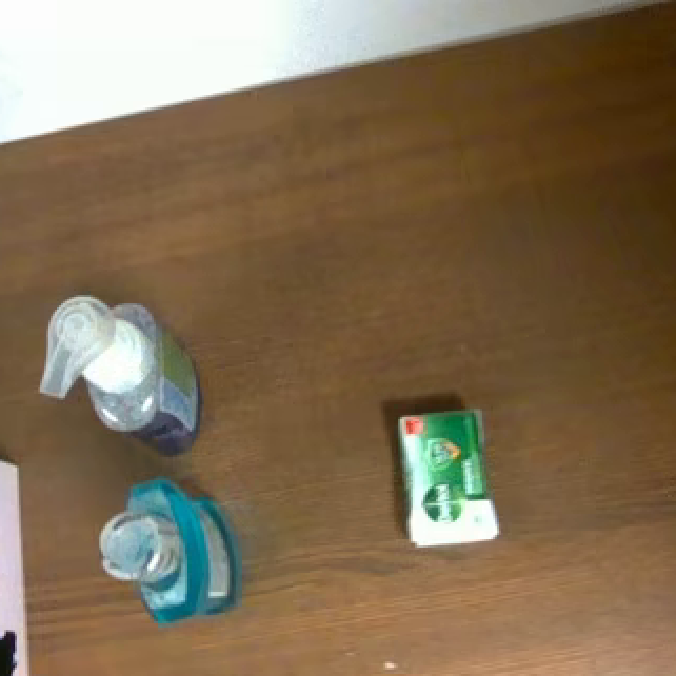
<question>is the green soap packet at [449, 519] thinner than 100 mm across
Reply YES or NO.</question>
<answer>YES.</answer>
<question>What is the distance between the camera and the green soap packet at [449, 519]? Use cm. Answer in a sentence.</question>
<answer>The green soap packet at [449, 519] appears at a camera distance of 45.0 cm.</answer>
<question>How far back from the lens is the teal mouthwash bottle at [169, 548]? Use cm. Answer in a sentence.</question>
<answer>Seen from the camera, the teal mouthwash bottle at [169, 548] lies at a depth of 32.9 cm.</answer>
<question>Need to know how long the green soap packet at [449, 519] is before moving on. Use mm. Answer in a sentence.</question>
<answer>Tip to tip, the green soap packet at [449, 519] measures about 86 mm.</answer>
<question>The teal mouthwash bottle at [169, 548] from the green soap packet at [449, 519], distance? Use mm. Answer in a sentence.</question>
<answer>The vector from the teal mouthwash bottle at [169, 548] to the green soap packet at [449, 519] has a length of 199 mm.</answer>
